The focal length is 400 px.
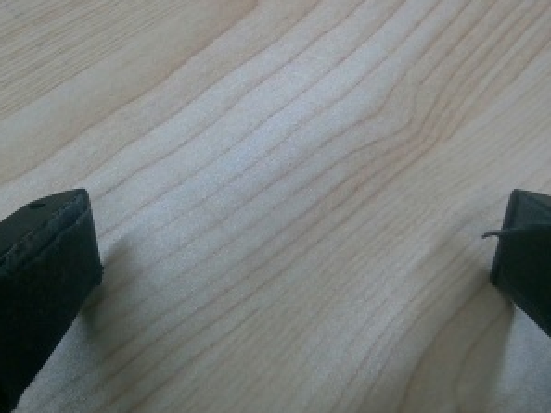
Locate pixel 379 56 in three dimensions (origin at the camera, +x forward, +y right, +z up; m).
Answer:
(0.123, 0.031, 0.046)

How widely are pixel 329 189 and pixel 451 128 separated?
4.0cm

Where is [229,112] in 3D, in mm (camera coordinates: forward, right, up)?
(113, -13, 27)

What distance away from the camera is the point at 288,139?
110 millimetres

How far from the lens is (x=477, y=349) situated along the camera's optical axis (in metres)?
0.092

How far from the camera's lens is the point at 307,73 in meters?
0.119

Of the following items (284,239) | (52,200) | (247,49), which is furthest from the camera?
(247,49)

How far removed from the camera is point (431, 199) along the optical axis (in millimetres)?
105

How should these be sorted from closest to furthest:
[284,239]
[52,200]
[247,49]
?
1. [52,200]
2. [284,239]
3. [247,49]

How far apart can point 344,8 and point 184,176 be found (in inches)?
3.01

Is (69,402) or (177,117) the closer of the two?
(69,402)

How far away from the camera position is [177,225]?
0.100 m

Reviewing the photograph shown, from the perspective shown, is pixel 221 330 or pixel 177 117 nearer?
pixel 221 330

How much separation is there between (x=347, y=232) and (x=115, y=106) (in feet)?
0.240

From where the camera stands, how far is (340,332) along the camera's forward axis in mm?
92

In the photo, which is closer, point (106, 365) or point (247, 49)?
point (106, 365)

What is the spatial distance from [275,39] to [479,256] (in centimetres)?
8.5

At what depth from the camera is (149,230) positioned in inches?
3.88

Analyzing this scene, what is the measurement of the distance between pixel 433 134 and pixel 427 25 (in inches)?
1.59

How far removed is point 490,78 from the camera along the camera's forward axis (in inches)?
4.77

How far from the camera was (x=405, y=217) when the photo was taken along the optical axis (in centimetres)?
10.3

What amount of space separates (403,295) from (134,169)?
7.5 cm

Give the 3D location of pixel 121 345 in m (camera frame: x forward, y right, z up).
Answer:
(0.088, -0.035, -0.031)
